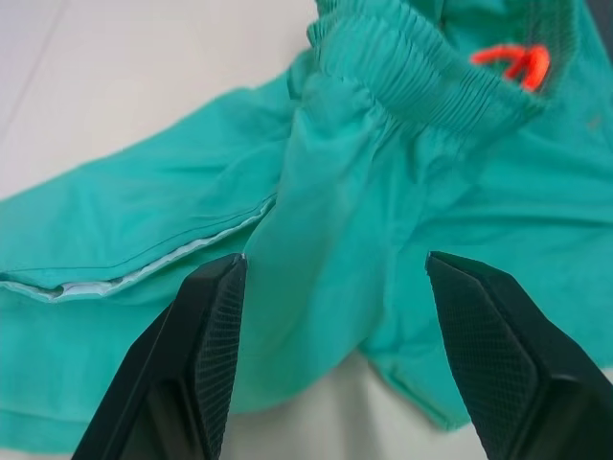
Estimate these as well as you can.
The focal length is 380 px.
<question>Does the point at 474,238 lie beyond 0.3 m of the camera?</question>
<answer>no</answer>
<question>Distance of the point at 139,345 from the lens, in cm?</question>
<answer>roughly 6.6 cm</answer>
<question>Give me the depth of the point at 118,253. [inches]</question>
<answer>roughly 6.4 in</answer>
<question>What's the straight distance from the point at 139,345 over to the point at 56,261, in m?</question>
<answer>roughly 0.129 m</answer>
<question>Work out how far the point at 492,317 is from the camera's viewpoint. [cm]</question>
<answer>roughly 7.0 cm</answer>
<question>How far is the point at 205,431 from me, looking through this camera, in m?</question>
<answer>roughly 0.066 m</answer>
